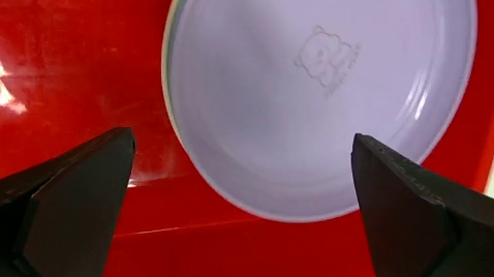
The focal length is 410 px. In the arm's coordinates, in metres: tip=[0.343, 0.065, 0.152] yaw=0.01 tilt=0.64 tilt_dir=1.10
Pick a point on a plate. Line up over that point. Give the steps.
Plate: at (321, 24)
Going straight down, the gripper lands at: (198, 81)
Error right in the image ~ 0.075 m
Error up in the image ~ 0.027 m
Image right, in the arm's axes = (cos(yaw), sin(yaw)) = (cos(0.01), sin(0.01)) = (1.000, 0.010)
Image up, in the arm's axes = (-sin(yaw), cos(yaw)) = (-0.010, 1.000)
Move = error right * image right + error up * image up = 0.075 * (1.000, 0.010) + 0.027 * (-0.010, 1.000) = (0.075, 0.028) m
New position = tip + move = (0.343, 0.065) + (0.075, 0.028) = (0.418, 0.093) m
Length of the move = sqrt(0.075**2 + 0.028**2) = 0.080 m
Already lined up (within 0.02 m)? 0.080 >= 0.02, so no
